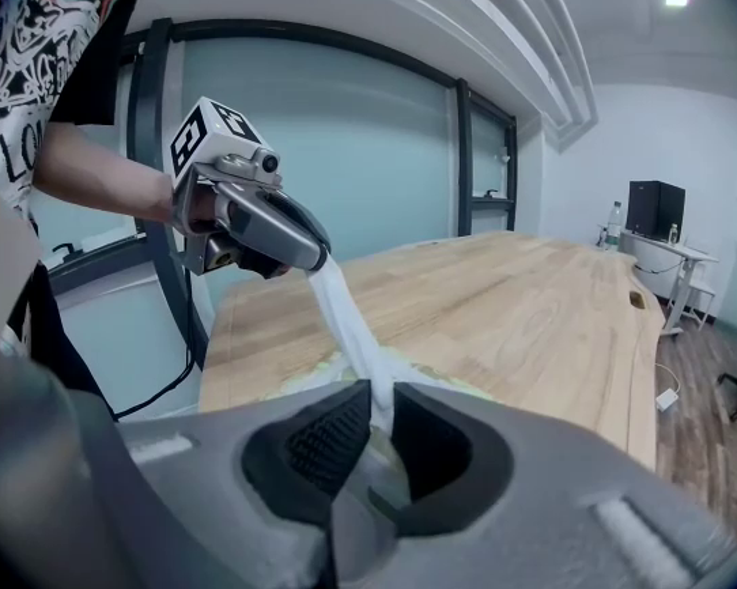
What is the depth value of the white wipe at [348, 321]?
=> That's 15.6 cm.
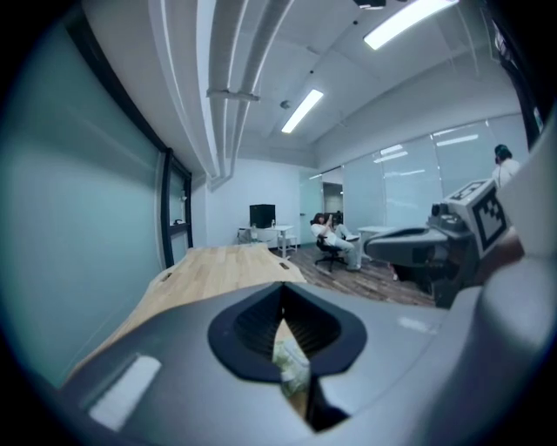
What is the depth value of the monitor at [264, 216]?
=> That's 260.1 cm.
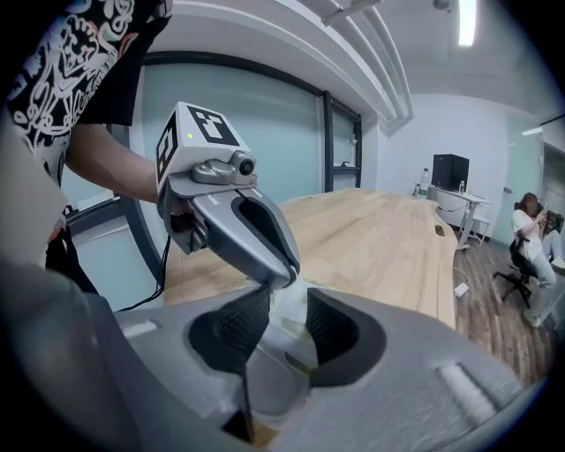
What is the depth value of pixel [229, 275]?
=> That's 23.6 cm.
